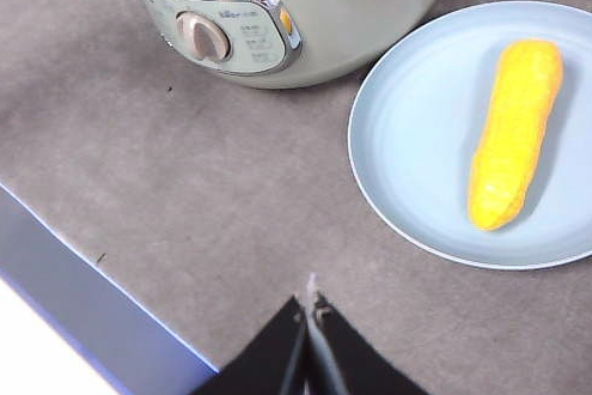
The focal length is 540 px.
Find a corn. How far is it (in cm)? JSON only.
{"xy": [518, 131], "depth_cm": 32.5}
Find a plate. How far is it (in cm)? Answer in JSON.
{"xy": [417, 157], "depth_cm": 37.0}
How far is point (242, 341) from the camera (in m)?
0.351
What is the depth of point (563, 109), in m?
0.356
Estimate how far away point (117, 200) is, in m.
0.431
